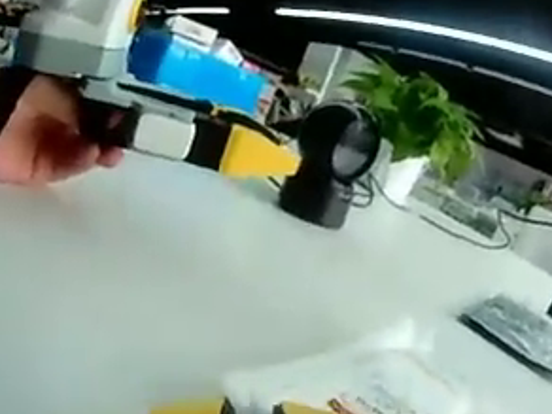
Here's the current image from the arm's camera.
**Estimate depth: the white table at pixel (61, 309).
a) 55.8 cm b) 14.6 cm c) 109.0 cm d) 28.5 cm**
b

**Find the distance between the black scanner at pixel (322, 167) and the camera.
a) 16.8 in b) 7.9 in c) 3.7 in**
a

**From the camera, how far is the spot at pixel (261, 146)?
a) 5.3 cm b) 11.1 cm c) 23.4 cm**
c

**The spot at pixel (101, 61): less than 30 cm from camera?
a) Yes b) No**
a

